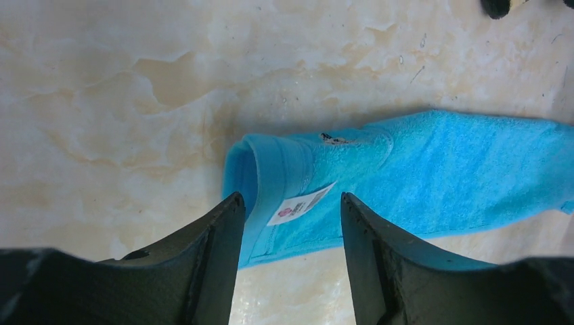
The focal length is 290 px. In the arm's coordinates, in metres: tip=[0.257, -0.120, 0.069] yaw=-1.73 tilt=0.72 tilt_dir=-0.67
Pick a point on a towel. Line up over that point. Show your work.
Towel: at (455, 172)
Going straight down, the gripper lands at: (283, 193)
Gap right in the picture ~ 0.199 m
Gap up in the picture ~ -0.024 m, after correcting for the viewing angle (in raw pixels, the point is above the landing spot)
Picture right, in the arm's axes = (cos(yaw), sin(yaw)) = (cos(-1.73), sin(-1.73)) = (-0.159, -0.987)
Picture up, in the arm's axes = (-sin(yaw), cos(yaw)) = (0.987, -0.159)
Move = gap right * picture right + gap up * picture up = 0.199 * (-0.159, -0.987) + (-0.024) * (0.987, -0.159) = (-0.055, -0.193) m
New position = tip + move = (0.257, -0.120) + (-0.055, -0.193) = (0.202, -0.313) m
Length of the move = sqrt((-0.055)**2 + (-0.193)**2) = 0.201 m
Lined up already (within 0.02 m)? 0.201 >= 0.02, so no
